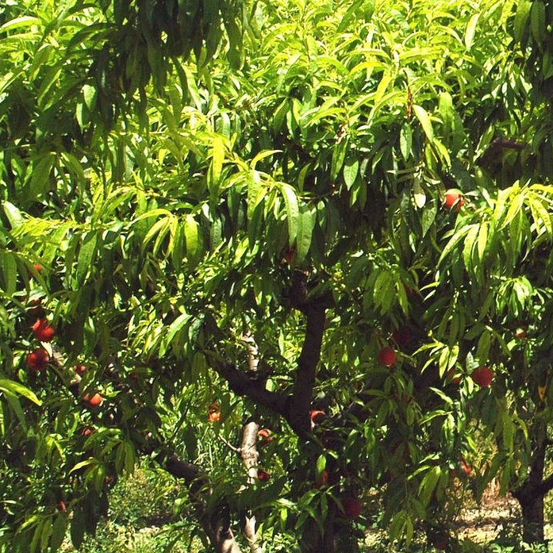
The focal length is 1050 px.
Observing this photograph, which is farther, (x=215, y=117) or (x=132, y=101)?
(x=215, y=117)

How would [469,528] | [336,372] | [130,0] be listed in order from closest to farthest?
1. [130,0]
2. [336,372]
3. [469,528]

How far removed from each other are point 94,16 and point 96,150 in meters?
0.43

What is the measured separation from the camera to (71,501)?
3262 mm

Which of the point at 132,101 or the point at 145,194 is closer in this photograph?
the point at 132,101

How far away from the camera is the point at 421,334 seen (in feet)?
10.1

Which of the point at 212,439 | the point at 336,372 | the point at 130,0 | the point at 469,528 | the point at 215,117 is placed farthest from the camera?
the point at 469,528

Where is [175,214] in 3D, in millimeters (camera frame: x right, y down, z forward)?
(-247, -152, 2610)

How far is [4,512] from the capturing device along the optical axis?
491 cm

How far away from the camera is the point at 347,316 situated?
330 centimetres

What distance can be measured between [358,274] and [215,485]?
124 cm

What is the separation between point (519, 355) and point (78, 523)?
1.42 meters

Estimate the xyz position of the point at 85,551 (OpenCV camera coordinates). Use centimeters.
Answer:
(-163, 235, 907)

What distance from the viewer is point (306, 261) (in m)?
2.77

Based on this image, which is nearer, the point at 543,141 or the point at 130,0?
the point at 130,0

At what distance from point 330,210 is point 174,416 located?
1.80 meters

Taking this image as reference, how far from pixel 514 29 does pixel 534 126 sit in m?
0.40

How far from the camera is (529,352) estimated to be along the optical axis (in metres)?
3.15

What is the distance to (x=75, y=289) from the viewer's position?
259cm

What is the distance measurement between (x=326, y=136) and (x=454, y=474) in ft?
3.41

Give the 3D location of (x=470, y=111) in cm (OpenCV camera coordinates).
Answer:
(50, -43, 272)

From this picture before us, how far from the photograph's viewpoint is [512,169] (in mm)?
2796

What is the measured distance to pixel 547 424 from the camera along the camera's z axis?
353 centimetres
